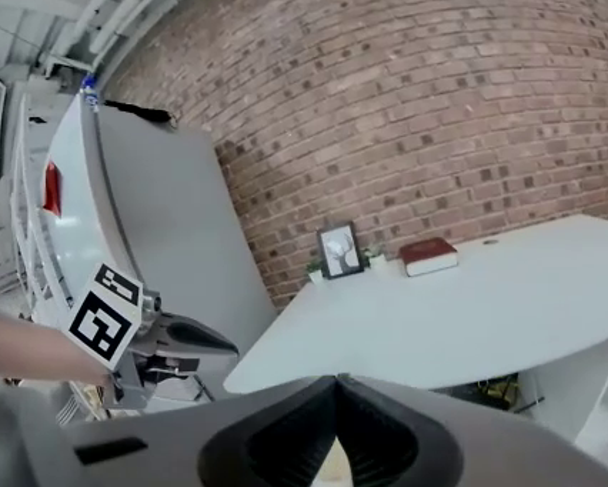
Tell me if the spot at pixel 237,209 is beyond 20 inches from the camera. Yes.
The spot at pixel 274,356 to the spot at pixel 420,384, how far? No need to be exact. 13 inches.
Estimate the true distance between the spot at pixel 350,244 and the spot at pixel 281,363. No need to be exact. 20 inches.
